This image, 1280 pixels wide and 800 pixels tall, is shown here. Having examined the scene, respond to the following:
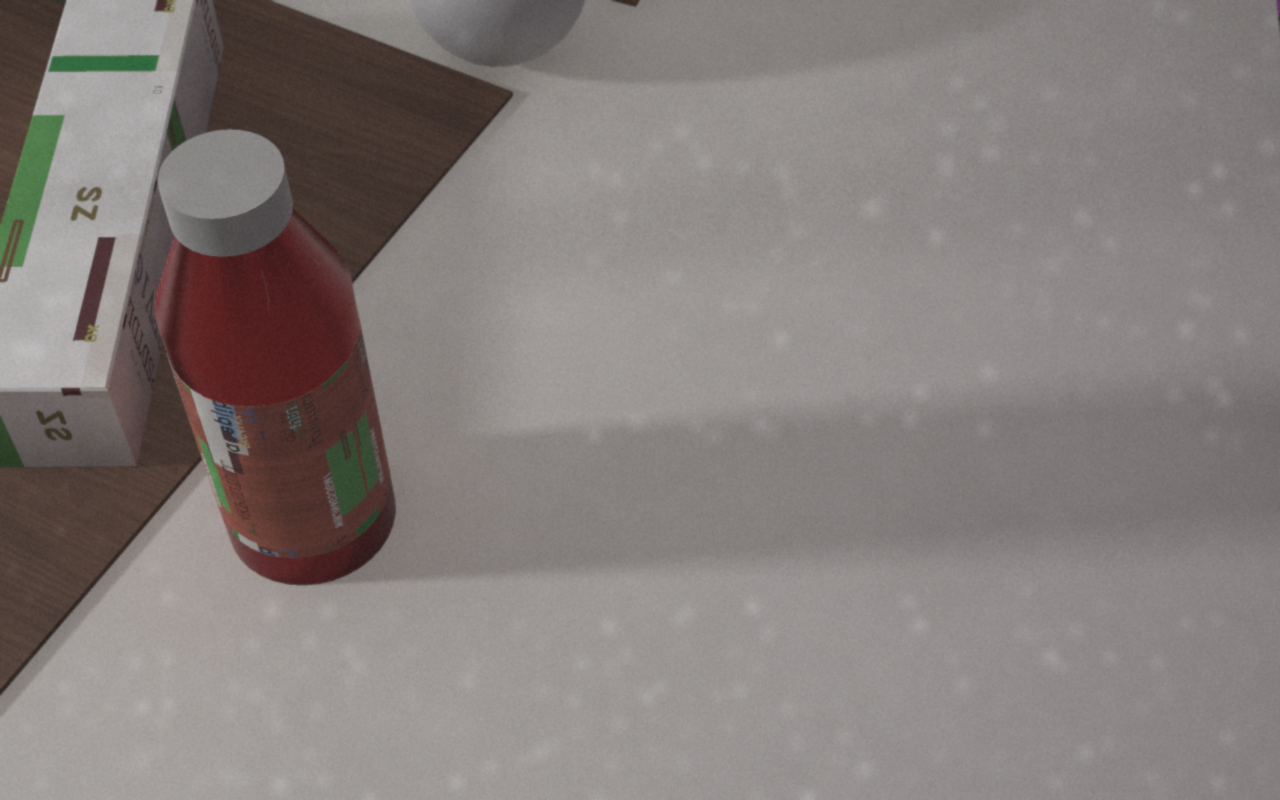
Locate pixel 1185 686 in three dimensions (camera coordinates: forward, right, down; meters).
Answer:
(0.504, 0.154, 0.081)

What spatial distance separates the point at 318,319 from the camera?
1.479 ft

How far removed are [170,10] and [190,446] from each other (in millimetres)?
166

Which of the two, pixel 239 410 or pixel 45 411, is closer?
pixel 239 410

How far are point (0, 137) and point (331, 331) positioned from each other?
9.88 inches

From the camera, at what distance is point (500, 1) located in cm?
61.4

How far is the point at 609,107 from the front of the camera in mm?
651

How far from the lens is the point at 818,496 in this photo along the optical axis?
1.789ft

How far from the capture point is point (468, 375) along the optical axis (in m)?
0.575

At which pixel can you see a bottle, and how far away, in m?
(271,364), 0.448 m

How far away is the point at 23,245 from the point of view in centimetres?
55.5

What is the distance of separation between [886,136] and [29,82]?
1.029 feet

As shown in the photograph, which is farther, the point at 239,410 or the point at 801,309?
the point at 801,309

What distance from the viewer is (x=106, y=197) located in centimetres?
56.7

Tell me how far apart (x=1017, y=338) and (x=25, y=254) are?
1.033 ft

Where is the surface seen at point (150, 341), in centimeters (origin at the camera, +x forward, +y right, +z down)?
(56.6, -15.5, -1.8)

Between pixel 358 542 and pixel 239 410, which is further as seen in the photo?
pixel 358 542

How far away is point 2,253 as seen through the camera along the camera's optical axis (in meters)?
0.553
